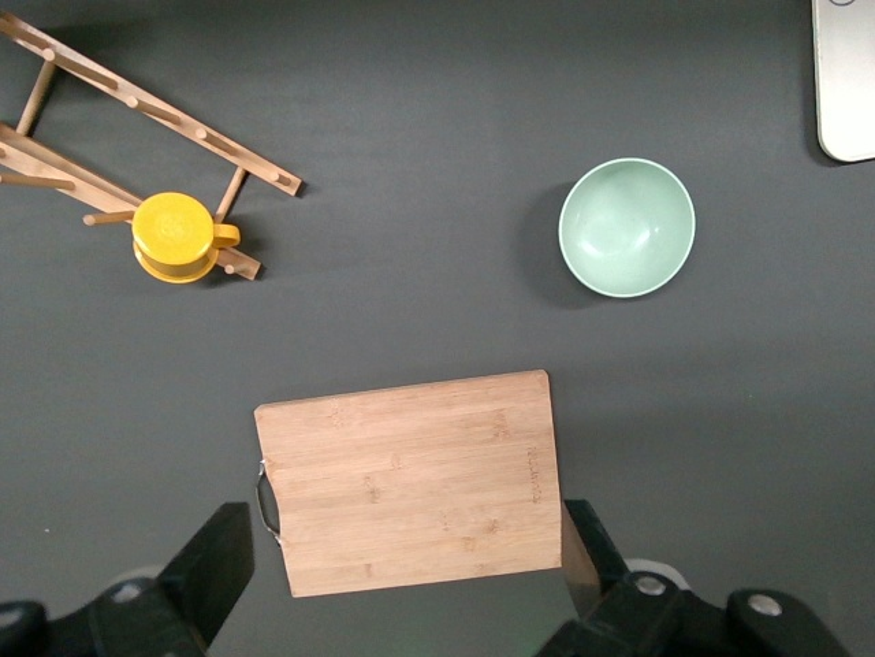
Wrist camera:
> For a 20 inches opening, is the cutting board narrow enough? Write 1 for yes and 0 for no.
1
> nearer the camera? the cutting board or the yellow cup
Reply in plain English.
Out of the cutting board and the yellow cup, closest to the camera is the yellow cup.
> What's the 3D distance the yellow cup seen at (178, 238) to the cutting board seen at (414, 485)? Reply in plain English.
distance from the yellow cup seen at (178, 238) to the cutting board seen at (414, 485) is roughly 14.0 inches
